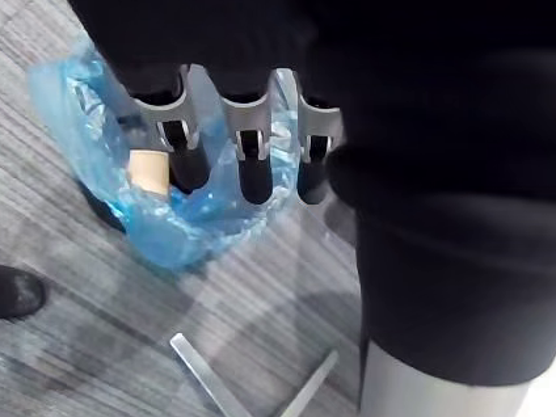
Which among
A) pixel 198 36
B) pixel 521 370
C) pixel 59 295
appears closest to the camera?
pixel 521 370

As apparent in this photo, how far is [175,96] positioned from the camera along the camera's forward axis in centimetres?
13.7

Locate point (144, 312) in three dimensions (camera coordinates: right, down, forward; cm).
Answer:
(-20.6, 16.4, 63.6)

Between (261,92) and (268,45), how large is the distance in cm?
5.4

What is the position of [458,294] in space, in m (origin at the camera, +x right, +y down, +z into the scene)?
(0.026, 0.013, 0.054)

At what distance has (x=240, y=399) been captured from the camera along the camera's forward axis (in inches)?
26.03

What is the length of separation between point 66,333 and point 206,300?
0.198 metres

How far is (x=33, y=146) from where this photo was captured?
61.4cm

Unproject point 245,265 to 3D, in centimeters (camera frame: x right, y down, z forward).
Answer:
(-5.6, 10.2, 70.3)

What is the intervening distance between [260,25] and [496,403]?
0.077m

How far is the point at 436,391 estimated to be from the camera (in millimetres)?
60

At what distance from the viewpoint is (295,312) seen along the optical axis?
0.728m

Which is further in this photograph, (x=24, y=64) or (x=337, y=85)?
(x=24, y=64)

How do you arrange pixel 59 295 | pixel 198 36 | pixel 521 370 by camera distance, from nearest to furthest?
pixel 521 370 < pixel 198 36 < pixel 59 295

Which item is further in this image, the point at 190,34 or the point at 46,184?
the point at 46,184

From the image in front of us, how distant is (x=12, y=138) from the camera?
1.994ft

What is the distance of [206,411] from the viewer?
646mm

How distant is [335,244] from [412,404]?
2.396 ft

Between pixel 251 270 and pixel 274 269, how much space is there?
44mm

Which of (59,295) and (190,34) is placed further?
(59,295)

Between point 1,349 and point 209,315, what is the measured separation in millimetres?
273

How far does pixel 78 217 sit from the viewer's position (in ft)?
2.037

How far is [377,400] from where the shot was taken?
7.2 centimetres
